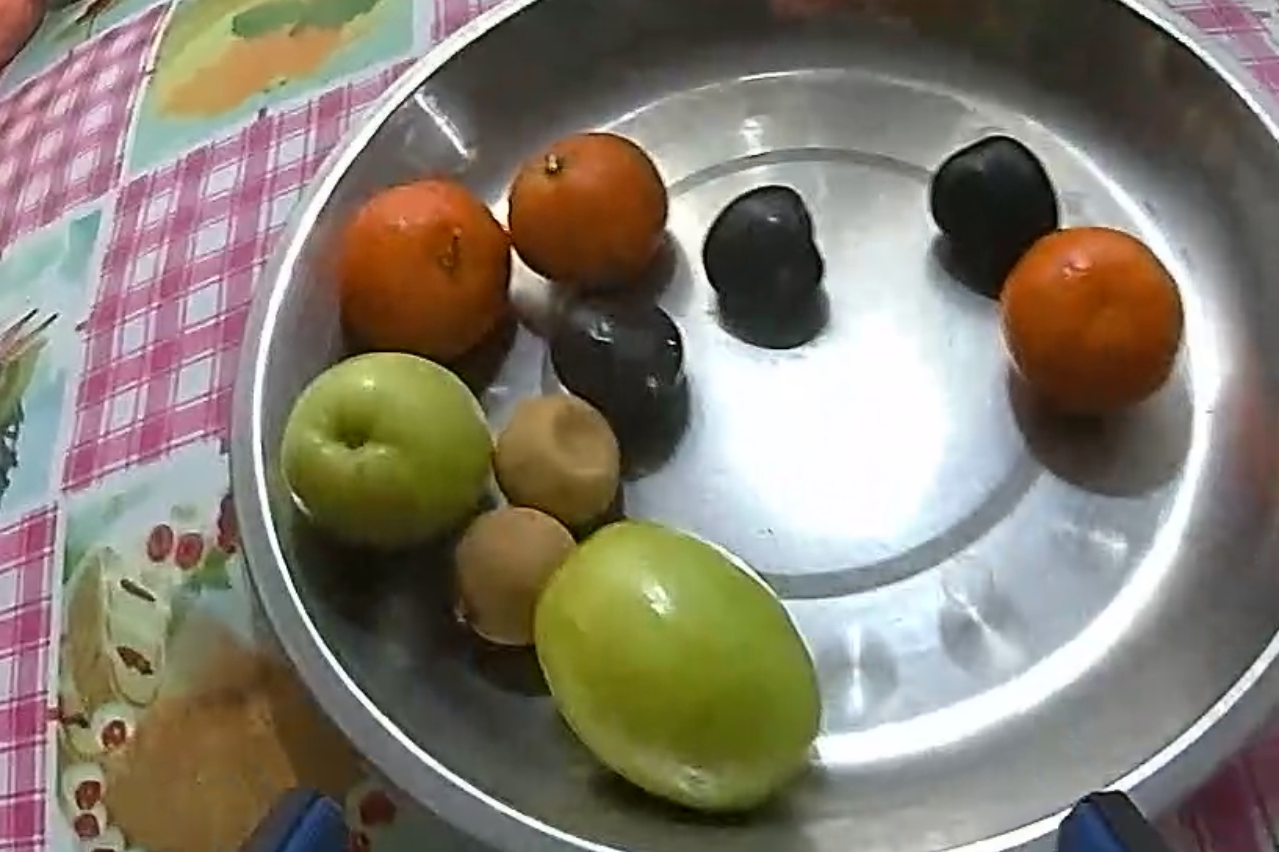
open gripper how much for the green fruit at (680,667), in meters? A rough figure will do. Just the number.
0.05

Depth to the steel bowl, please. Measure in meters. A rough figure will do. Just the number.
0.17

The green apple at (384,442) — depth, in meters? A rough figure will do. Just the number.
0.16

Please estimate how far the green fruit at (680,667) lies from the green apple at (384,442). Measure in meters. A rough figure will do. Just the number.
0.06

